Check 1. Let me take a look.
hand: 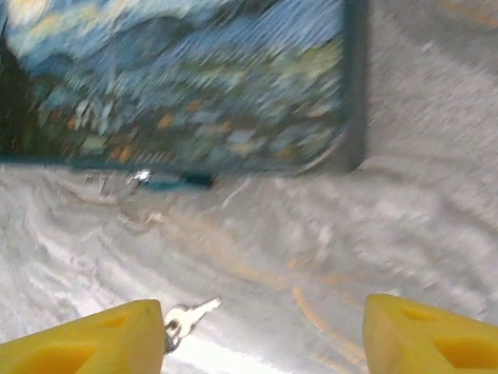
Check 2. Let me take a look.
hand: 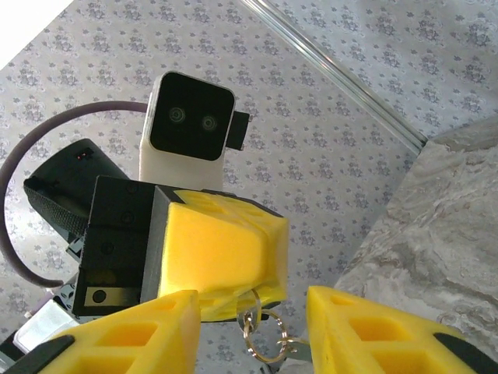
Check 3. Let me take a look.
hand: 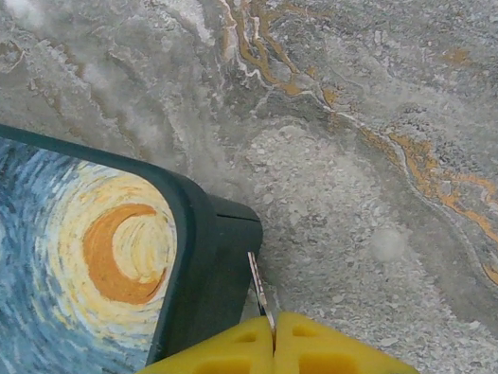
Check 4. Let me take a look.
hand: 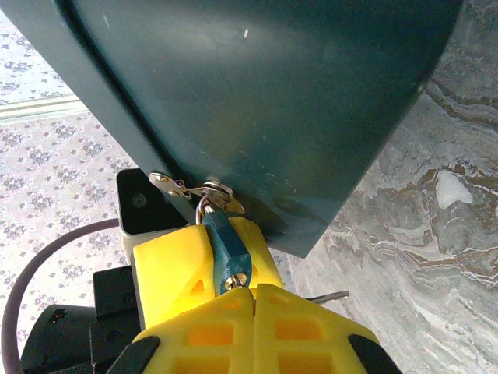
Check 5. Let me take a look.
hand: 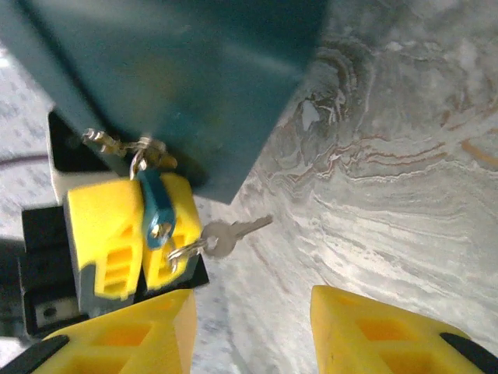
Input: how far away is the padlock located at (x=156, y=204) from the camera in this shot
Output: 0.112m
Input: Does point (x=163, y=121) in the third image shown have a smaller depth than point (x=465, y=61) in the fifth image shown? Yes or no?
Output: No
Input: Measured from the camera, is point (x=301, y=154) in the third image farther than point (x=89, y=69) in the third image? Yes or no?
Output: No
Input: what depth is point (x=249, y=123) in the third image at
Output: 0.150m
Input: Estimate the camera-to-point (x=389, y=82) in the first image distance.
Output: 0.169m
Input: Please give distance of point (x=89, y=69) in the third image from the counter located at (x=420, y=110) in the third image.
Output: 0.143m
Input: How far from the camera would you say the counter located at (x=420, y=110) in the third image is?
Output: 0.135m
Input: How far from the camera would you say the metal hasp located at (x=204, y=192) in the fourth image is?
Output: 0.112m
